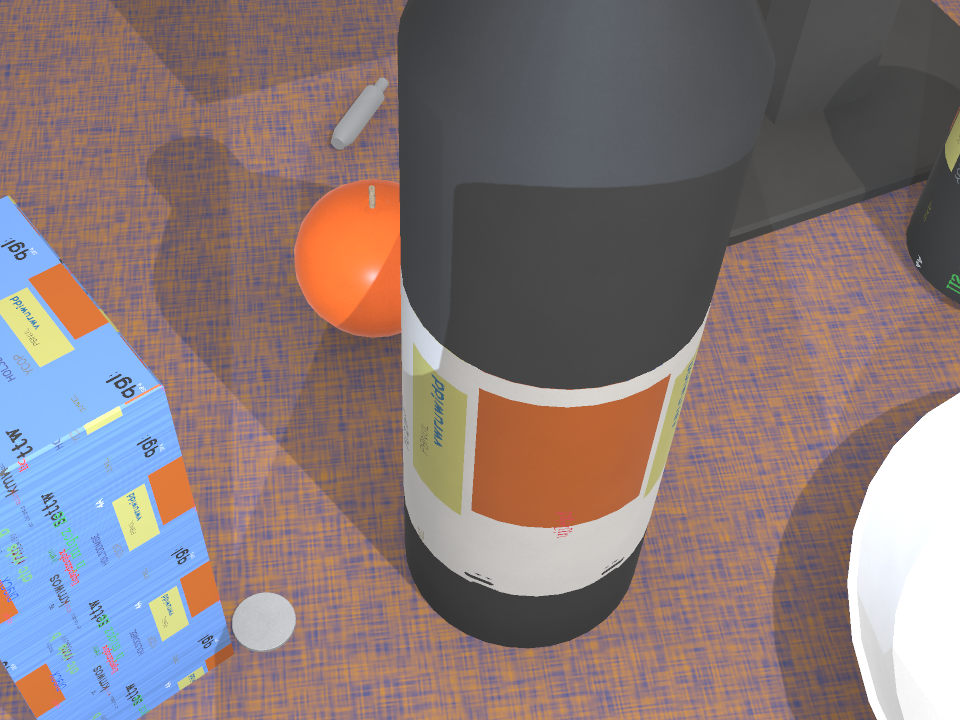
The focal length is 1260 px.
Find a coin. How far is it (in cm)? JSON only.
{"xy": [263, 622], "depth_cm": 45.0}
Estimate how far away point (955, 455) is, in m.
0.48
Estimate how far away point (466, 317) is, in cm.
31.8
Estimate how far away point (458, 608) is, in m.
0.44
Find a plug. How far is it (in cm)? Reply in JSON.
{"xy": [359, 114], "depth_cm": 60.6}
